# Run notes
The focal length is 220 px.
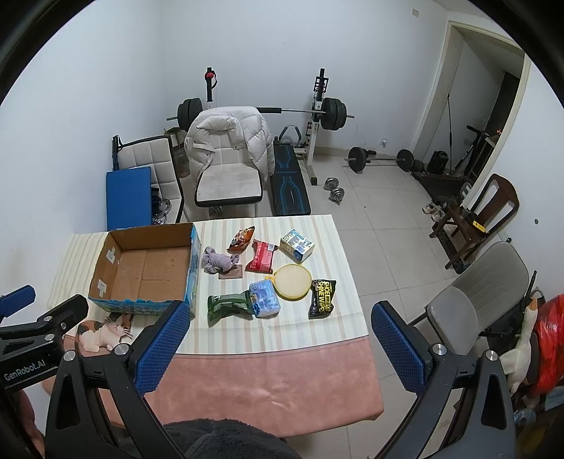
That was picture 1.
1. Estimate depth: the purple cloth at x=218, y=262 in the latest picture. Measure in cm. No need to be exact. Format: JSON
{"result_cm": 60}
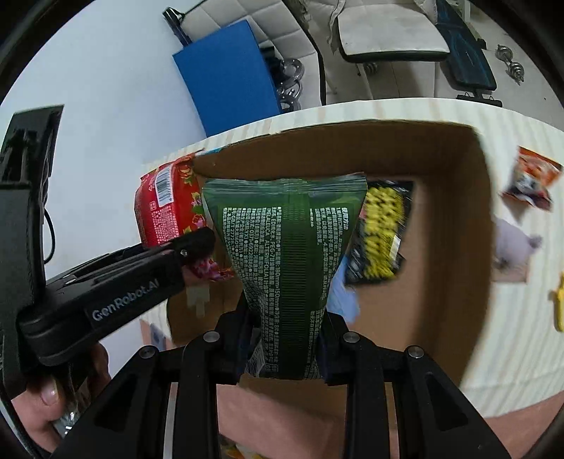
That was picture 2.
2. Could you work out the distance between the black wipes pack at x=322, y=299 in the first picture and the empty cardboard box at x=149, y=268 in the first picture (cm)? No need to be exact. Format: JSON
{"result_cm": 54}
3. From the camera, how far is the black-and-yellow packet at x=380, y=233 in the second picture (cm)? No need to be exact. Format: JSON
{"result_cm": 20}
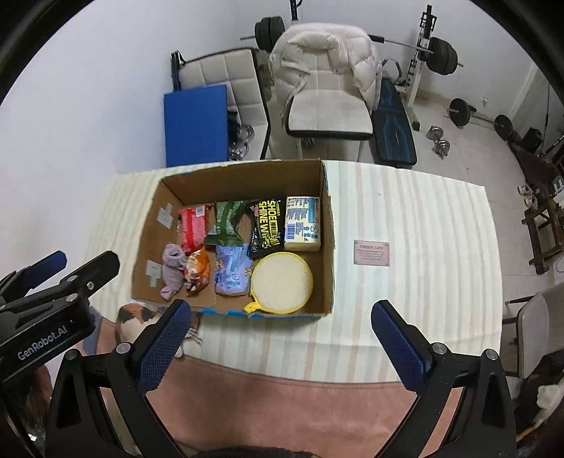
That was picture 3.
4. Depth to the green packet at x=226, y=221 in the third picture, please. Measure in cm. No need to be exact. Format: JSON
{"result_cm": 37}
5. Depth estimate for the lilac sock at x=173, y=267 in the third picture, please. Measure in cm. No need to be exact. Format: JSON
{"result_cm": 35}
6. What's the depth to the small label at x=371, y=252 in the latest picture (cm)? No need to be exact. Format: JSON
{"result_cm": 37}
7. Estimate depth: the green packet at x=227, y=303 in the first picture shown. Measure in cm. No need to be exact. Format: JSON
{"result_cm": 52}
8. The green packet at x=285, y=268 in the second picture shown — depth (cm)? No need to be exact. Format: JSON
{"result_cm": 8}
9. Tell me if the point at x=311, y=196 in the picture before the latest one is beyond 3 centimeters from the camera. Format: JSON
{"result": true}
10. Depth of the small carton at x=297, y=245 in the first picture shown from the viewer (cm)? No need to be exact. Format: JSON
{"result_cm": 64}
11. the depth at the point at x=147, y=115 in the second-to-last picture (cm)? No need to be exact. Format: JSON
{"result_cm": 47}
